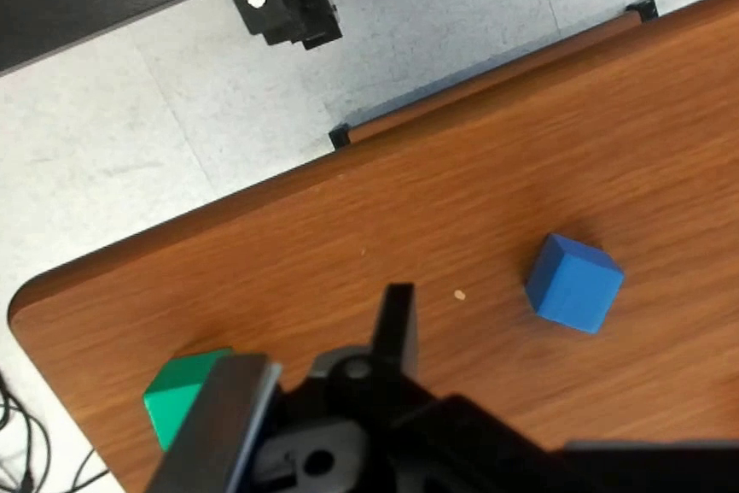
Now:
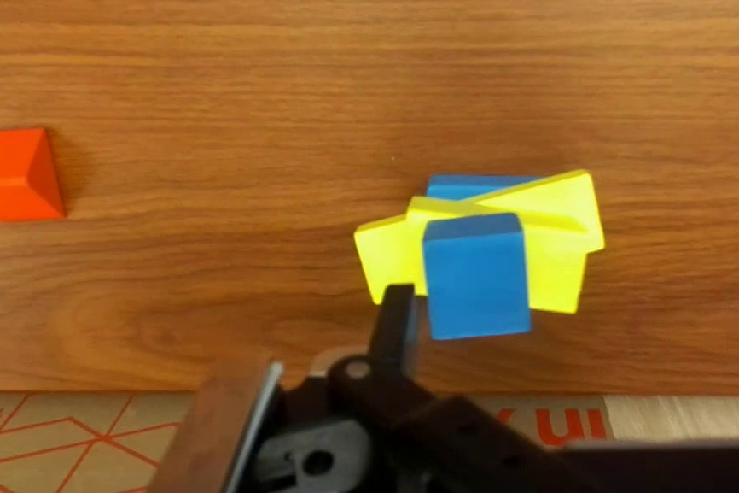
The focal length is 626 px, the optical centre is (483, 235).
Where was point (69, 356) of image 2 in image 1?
out of view
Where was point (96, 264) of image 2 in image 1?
out of view
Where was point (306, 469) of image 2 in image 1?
on the gripper
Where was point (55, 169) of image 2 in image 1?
out of view
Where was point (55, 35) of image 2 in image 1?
hidden
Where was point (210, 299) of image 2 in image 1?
out of view
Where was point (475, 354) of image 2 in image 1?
out of view
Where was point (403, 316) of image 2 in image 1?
on the gripper
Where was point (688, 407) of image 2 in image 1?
out of view
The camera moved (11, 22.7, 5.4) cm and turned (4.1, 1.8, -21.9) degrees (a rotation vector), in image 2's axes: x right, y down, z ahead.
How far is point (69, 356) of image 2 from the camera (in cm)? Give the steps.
Match in image 1: out of view, so can't triangulate
Depth by eye ~ 30.5 cm
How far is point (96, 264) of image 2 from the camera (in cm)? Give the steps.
Match in image 1: out of view, so can't triangulate
Depth by eye ~ 29.1 cm
